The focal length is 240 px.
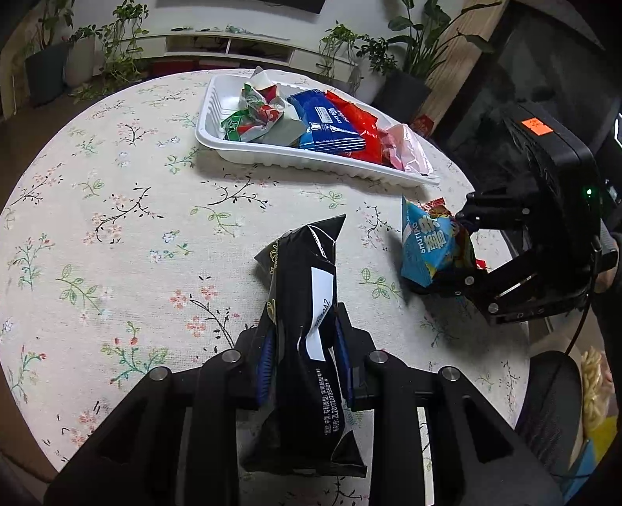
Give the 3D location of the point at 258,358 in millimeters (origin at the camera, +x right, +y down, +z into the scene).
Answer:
(-18, 38, 79)

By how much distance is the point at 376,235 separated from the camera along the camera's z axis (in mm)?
201

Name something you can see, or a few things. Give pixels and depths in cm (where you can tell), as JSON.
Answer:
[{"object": "black snack packet", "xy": [301, 296], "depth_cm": 9.8}, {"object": "floral cloth", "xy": [115, 233], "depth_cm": 11.9}, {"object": "white tray", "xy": [217, 111]}]

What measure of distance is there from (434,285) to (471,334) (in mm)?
78

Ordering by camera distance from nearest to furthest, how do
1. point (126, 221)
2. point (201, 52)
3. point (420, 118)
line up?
point (126, 221) < point (201, 52) < point (420, 118)

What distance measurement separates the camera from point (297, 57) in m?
1.60

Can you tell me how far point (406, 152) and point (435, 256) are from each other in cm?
18.7

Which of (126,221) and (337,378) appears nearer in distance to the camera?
(337,378)

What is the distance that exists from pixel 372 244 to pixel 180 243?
0.466 feet

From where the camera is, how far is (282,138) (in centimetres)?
18.3

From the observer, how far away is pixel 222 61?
4.664ft

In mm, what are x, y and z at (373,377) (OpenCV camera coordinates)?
(21, 42, 72)

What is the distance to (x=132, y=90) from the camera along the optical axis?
22.7 centimetres

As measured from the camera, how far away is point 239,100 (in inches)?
10.80

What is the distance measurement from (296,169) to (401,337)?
16.9cm

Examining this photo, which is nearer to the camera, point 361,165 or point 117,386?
point 117,386

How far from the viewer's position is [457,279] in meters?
0.15

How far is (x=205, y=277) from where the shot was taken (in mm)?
129
